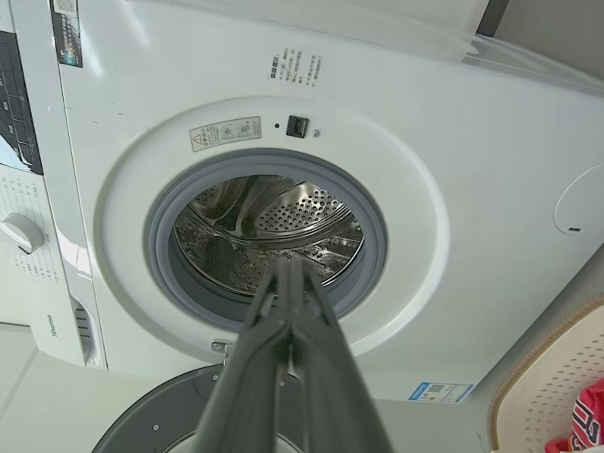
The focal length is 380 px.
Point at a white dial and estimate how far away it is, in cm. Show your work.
Position in the image: (23, 235)
Edge pixels: (6, 217), (37, 248)
Size in the image = sqrt((37 - 6)^2 + (248 - 217)^2) = 44 px
Actual size ≈ 5.3 cm
Distance from the camera = focal length * actual size / size in the image = 380 * 5.3 / 44 = 45.8 cm
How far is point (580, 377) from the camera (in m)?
0.479
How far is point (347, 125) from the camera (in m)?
0.417
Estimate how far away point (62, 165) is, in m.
0.430
